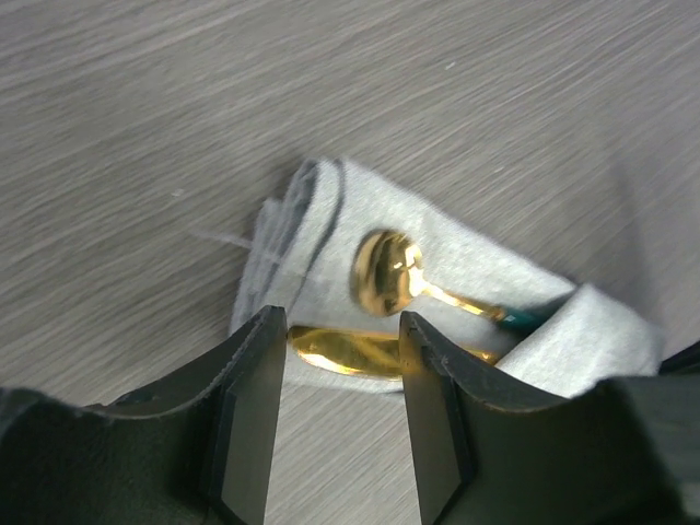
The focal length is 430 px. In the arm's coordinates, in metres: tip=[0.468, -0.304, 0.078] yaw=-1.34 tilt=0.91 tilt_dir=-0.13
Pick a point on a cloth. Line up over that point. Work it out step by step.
Cloth: at (310, 234)
Spot straight below the gripper: (303, 303)
Gap right in the picture ≈ 0.001 m
Gap up in the picture ≈ 0.030 m
Picture right, in the arm's axes = (cos(yaw), sin(yaw)) = (cos(-1.34), sin(-1.34)) = (0.229, -0.973)
Picture up, in the arm's axes = (-sin(yaw), cos(yaw)) = (0.973, 0.229)
Move = gap right * picture right + gap up * picture up = 0.001 * (0.229, -0.973) + 0.030 * (0.973, 0.229) = (0.029, 0.006) m
Goal = tip + move = (0.468, -0.304) + (0.029, 0.006) = (0.497, -0.298) m
Distance to move = sqrt(0.029^2 + 0.006^2) = 0.030 m
Already lined up (within 0.02 m)? 0.030 >= 0.02, so no
